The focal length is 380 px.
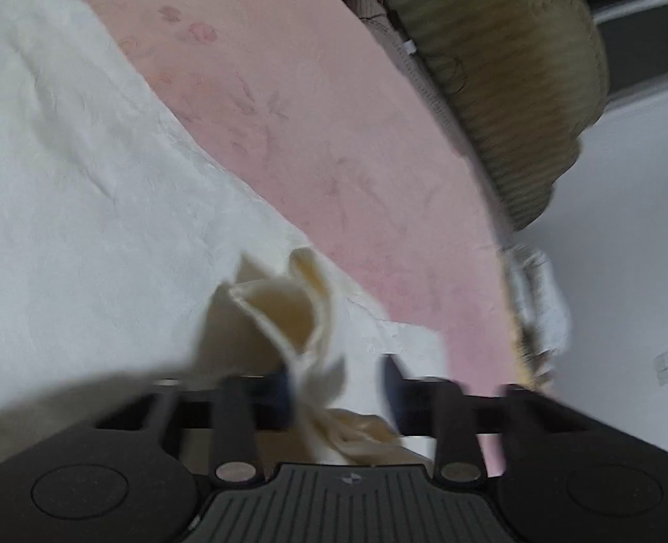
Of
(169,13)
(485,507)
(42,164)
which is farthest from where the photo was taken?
(169,13)

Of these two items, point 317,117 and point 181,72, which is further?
point 317,117

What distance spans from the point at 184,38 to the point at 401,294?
26.7 cm

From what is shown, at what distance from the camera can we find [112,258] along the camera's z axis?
115 mm

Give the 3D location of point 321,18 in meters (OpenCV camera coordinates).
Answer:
(-0.018, -0.314, 0.399)

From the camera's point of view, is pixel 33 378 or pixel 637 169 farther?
pixel 637 169

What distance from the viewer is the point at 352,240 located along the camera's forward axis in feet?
0.96

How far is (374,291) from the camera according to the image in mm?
296

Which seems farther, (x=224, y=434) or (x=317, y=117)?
(x=317, y=117)

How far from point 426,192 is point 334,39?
0.24 m

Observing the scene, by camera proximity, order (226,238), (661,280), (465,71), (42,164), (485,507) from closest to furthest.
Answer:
(485,507) < (42,164) < (226,238) < (465,71) < (661,280)

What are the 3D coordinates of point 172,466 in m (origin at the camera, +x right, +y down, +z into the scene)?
(-0.030, 0.036, 0.060)

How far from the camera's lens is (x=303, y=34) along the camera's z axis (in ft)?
1.12

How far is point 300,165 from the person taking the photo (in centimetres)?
26.3

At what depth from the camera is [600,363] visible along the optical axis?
5.403ft

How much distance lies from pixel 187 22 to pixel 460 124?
5.263 ft

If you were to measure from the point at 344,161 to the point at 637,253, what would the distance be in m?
2.16

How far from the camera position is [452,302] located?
0.45 meters

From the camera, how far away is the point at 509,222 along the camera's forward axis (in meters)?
1.98

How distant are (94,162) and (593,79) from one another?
6.282 feet

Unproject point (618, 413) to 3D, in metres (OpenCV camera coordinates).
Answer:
(1.499, 0.761, 1.504)

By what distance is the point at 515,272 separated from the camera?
103.2 centimetres

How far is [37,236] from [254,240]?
4.02 inches
